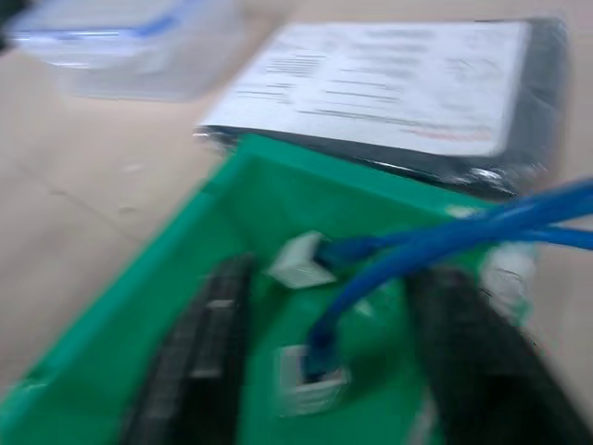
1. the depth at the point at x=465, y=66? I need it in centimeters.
21.3cm.
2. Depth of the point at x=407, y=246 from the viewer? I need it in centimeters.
8.2cm.
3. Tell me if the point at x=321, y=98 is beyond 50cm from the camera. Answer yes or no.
No.
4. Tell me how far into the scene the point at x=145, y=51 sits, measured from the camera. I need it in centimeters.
26.9cm.
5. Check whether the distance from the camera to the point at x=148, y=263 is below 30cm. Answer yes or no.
Yes.
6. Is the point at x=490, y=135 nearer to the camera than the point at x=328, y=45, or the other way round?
The point at x=490, y=135.
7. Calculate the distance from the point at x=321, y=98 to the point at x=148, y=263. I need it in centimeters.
14.5cm.
